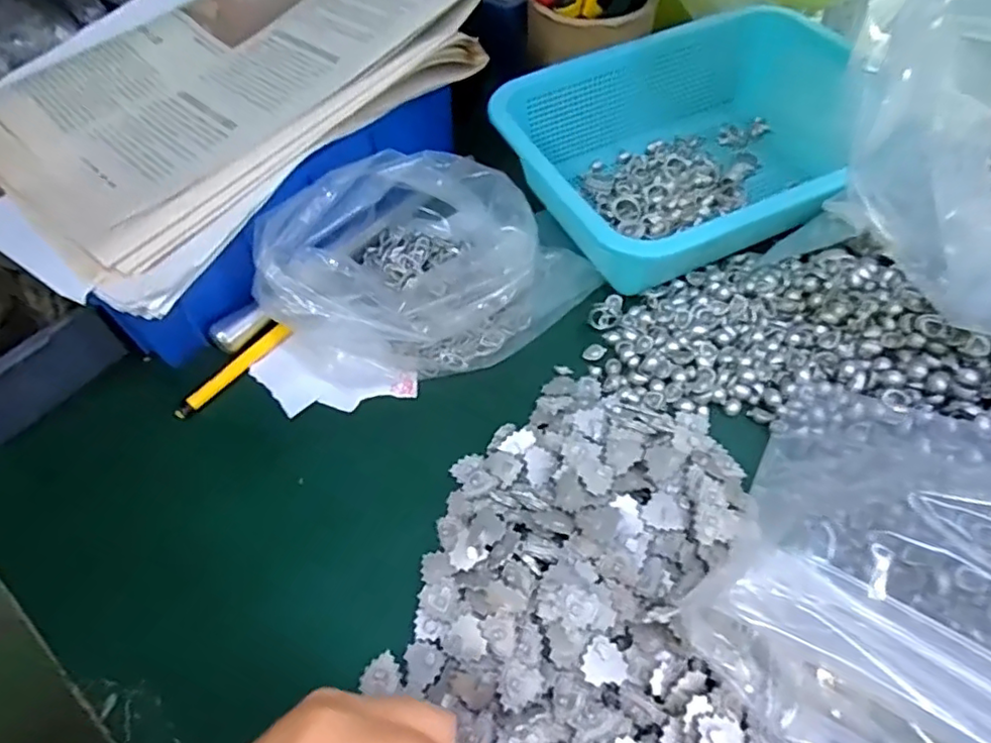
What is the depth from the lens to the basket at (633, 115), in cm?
43.9
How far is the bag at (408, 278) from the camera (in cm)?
38.0
